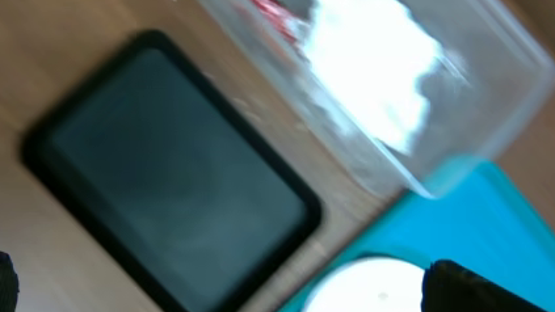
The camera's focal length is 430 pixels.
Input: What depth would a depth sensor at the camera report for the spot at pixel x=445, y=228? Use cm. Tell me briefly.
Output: Close to 51.6 cm.
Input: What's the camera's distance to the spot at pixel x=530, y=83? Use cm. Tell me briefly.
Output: Maybe 44.5 cm.
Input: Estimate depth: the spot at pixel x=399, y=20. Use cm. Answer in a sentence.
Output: The spot at pixel x=399, y=20 sits about 48.7 cm away.
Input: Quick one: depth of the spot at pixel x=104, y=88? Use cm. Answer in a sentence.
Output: It's about 42.6 cm away.
